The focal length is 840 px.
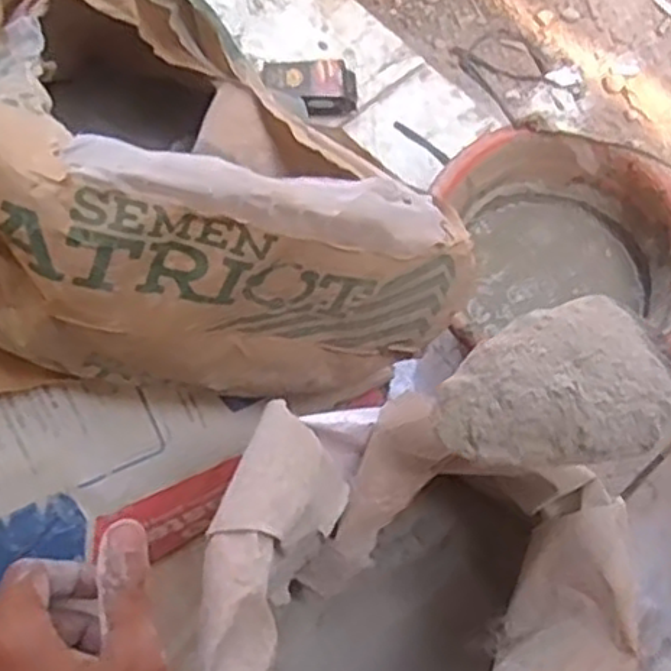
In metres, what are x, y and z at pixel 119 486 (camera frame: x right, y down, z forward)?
(-0.166, 0.120, 0.684)

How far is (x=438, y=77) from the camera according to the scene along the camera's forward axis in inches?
39.69

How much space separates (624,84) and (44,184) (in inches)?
31.91

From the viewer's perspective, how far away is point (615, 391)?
389 mm

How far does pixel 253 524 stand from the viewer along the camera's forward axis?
0.451 meters

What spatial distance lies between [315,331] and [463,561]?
232 mm

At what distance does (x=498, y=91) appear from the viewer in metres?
1.038

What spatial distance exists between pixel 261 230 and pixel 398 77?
61.3 centimetres

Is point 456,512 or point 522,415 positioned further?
point 456,512

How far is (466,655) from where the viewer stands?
63.3 cm

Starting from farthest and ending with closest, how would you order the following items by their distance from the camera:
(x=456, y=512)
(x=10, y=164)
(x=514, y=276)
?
(x=514, y=276) → (x=456, y=512) → (x=10, y=164)

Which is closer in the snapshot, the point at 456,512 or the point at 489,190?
the point at 456,512

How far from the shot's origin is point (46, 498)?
26.48 inches

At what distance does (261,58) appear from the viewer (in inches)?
40.62

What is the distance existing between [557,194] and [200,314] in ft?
1.409

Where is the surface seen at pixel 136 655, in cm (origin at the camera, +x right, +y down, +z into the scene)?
(-8.3, 13.8, 37.0)

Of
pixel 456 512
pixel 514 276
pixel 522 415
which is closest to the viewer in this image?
pixel 522 415

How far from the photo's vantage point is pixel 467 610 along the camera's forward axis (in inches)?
25.25

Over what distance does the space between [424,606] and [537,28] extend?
2.537ft

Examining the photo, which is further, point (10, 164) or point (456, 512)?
point (456, 512)

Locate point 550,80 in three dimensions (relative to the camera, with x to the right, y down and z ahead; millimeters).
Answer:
(271, -319, 1043)

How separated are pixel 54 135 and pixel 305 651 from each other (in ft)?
1.296

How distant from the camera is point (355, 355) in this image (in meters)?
0.581
